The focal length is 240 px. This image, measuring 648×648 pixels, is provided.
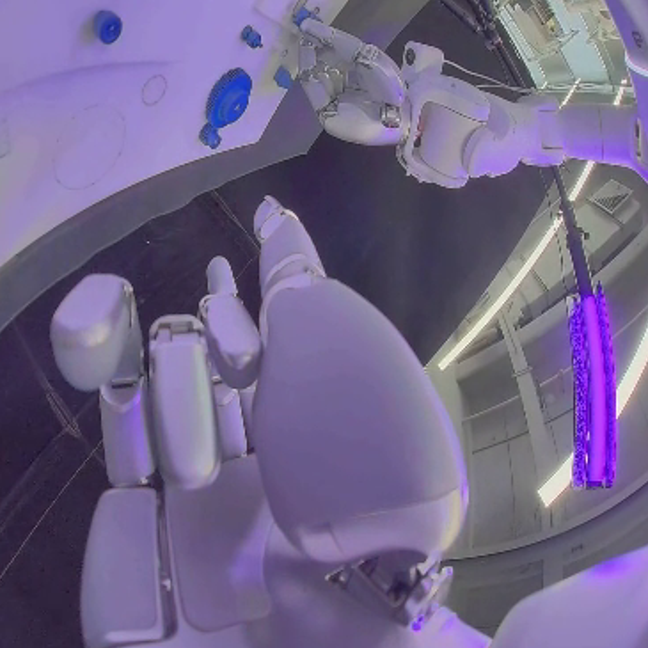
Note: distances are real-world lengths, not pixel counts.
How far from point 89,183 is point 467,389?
3.188 meters

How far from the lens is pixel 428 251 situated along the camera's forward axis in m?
1.078

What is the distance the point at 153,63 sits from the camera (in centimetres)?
9.9

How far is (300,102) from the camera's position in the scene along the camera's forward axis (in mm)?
384

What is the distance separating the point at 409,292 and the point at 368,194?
1.433ft

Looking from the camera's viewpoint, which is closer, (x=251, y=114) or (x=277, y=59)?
(x=277, y=59)

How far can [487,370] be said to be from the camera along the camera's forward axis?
8.128 ft

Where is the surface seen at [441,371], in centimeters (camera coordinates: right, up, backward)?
(119.5, -39.3, -228.6)

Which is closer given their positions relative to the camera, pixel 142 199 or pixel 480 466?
pixel 142 199

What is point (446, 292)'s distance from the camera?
116.2 centimetres

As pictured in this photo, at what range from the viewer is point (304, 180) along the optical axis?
36.82 inches

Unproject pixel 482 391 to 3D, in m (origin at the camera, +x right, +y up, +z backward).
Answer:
(1.848, -0.633, -2.451)

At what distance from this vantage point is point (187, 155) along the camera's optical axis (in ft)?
0.741

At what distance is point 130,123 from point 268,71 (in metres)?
0.192

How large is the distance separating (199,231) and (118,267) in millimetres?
326

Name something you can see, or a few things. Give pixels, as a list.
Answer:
- tall lit panel [590,391]

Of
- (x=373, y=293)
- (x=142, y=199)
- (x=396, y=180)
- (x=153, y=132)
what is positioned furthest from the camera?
(x=373, y=293)

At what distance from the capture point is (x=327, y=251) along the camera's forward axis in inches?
42.25
